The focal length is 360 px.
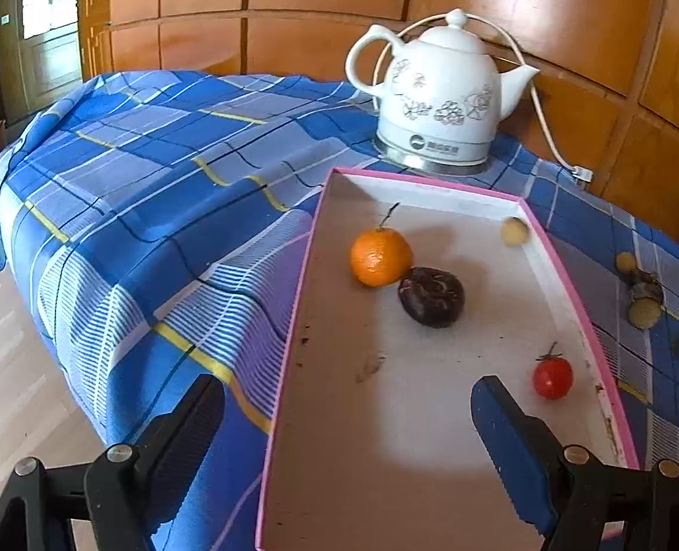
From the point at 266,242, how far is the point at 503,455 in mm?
224

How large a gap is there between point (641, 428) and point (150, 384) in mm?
324

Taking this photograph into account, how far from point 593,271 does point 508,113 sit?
0.706ft

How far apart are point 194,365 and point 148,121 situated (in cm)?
48.5

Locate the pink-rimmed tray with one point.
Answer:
(290, 398)

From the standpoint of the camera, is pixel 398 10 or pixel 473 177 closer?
pixel 473 177

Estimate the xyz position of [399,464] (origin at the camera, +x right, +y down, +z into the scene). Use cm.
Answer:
(2.9, 9.2, 15.7)

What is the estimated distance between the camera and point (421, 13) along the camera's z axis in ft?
1.544

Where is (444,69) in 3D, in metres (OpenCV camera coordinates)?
(0.112, -0.222, 0.334)

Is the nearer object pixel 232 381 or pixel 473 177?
pixel 232 381

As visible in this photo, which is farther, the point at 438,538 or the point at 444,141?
the point at 444,141

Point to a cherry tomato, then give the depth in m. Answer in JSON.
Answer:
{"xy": [552, 377], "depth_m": 0.176}

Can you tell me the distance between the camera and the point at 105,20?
1.405 m

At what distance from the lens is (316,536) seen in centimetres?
12.8

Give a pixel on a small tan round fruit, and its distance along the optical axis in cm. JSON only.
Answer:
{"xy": [515, 230], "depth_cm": 29.0}

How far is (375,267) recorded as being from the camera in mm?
228

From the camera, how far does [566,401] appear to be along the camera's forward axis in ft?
0.601

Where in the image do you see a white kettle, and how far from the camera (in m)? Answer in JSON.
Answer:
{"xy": [438, 102], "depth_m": 0.349}

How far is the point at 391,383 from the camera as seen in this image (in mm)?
192

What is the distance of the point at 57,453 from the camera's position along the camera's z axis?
54.5 cm

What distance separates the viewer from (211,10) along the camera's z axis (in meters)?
0.663

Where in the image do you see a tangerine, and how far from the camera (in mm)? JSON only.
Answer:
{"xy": [379, 256], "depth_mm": 227}

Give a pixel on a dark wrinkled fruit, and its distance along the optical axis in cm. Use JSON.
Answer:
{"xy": [431, 296], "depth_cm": 20.9}
